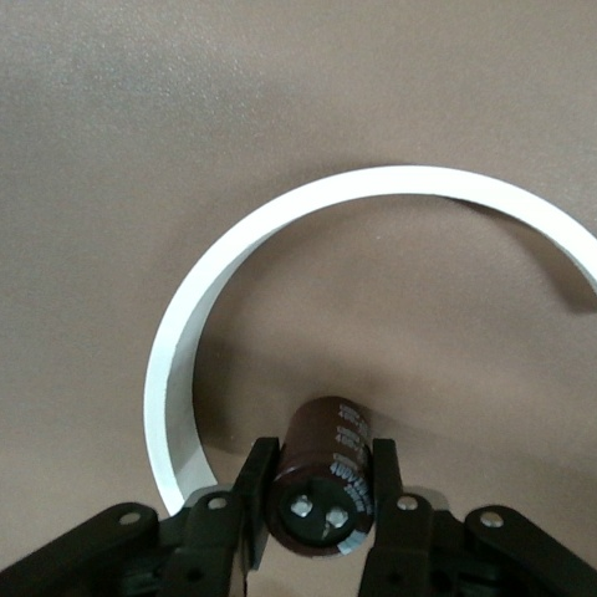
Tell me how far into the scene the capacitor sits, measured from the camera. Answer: 4.9 inches.
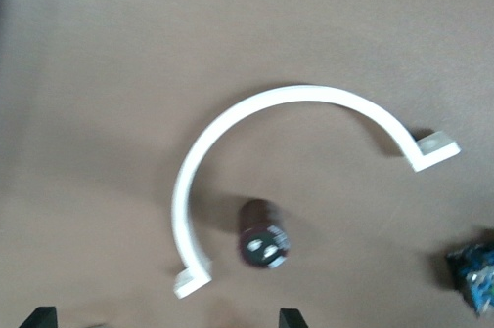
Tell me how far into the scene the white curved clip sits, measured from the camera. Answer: 8.5 inches.
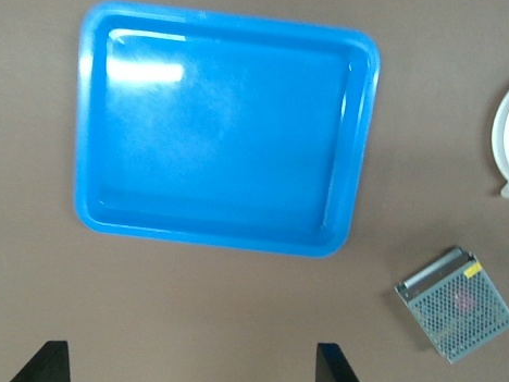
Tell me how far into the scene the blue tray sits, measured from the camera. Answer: 20.1 inches.
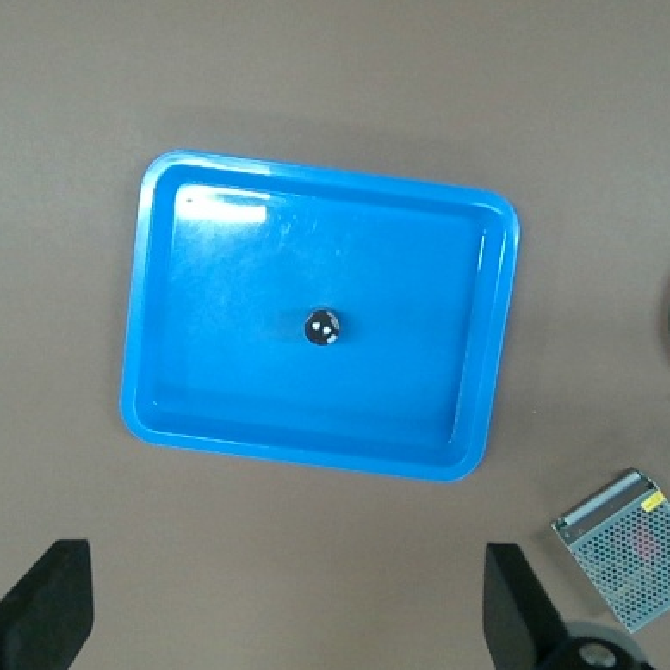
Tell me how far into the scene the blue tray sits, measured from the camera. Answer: 24.1 inches.
